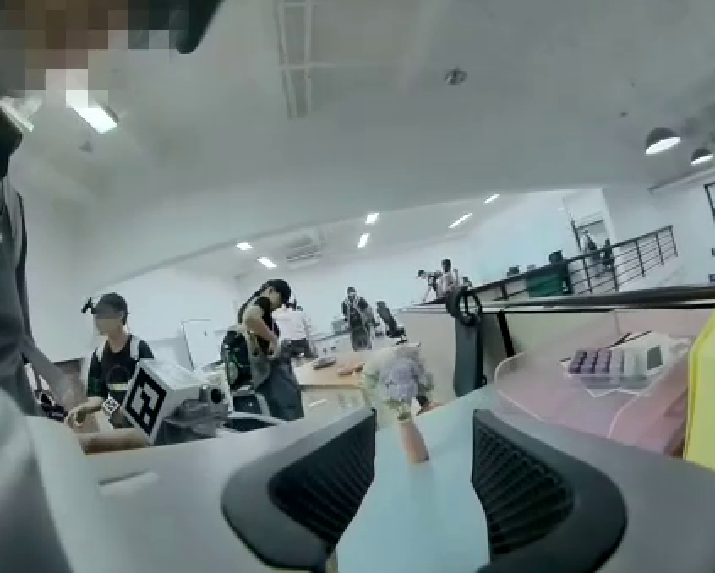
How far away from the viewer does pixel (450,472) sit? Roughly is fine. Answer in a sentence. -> Looking through the camera, pixel (450,472) is about 49 cm away.
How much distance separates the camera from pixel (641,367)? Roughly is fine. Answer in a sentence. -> Pixel (641,367) lies at roughly 19 cm from the camera.
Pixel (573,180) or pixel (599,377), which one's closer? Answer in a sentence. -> In the depth comparison of pixel (599,377) and pixel (573,180), the closer one is pixel (599,377).
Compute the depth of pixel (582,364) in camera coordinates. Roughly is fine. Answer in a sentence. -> Pixel (582,364) is at a depth of 27 cm.
